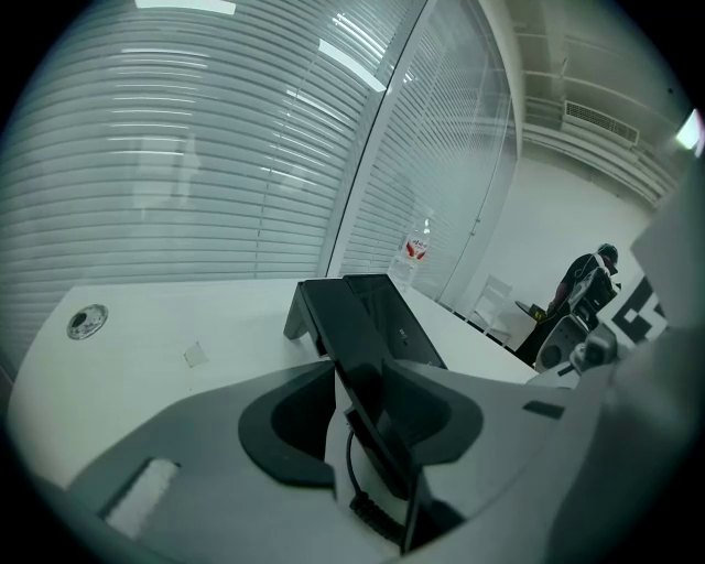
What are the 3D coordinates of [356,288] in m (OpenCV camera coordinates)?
(0.002, 0.006, 0.149)

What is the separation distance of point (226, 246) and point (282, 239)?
11.0 cm

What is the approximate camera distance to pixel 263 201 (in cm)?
26.3

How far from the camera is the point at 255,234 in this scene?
282mm

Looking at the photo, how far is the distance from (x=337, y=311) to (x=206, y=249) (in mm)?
281

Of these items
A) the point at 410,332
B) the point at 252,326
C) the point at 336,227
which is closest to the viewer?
the point at 410,332

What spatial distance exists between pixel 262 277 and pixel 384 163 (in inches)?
15.87

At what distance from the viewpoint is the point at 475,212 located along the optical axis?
898 millimetres

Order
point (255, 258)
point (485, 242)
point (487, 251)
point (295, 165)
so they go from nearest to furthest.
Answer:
point (295, 165) → point (255, 258) → point (485, 242) → point (487, 251)

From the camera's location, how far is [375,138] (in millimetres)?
282

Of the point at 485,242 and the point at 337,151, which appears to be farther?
the point at 485,242

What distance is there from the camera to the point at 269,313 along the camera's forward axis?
0.740 feet

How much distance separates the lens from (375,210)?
43.3 centimetres

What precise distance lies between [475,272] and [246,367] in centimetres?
239.3

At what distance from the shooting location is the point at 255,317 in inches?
8.18

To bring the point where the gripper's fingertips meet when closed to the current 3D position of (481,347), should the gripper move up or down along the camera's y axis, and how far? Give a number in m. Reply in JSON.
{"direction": "down", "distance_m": 0.103}

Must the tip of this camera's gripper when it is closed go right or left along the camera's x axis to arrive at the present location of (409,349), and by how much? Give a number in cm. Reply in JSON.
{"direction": "right", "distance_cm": 4.3}

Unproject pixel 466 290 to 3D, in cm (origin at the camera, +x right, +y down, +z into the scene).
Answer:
(147.2, 12.2, 193.8)

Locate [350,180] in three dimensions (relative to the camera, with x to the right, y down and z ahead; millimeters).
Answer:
(-7, -216, 323)

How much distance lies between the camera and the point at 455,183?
604 mm

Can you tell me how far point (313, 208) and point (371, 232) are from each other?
19.4 cm

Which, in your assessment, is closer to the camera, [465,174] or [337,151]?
[337,151]

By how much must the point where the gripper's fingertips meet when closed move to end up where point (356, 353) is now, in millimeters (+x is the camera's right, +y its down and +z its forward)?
(-6, -1, 6)

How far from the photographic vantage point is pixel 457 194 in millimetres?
660

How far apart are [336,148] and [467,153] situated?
0.687 meters

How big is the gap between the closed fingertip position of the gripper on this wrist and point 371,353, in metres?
0.012
